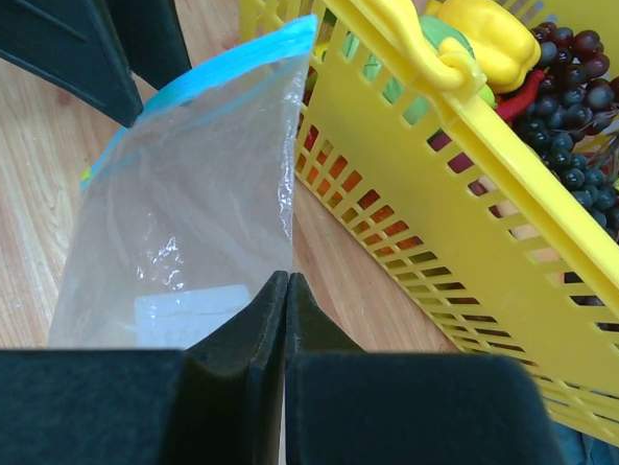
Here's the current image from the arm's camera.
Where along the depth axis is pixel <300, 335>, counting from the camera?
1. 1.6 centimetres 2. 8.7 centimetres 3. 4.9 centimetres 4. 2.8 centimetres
2. 8.7 centimetres
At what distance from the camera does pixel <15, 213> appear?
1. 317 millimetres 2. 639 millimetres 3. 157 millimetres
1. 317 millimetres
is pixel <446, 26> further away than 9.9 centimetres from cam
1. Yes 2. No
1. Yes
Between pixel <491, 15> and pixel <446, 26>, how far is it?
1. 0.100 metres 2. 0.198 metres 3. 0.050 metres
1. 0.100 metres
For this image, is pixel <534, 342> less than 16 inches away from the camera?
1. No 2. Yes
2. Yes
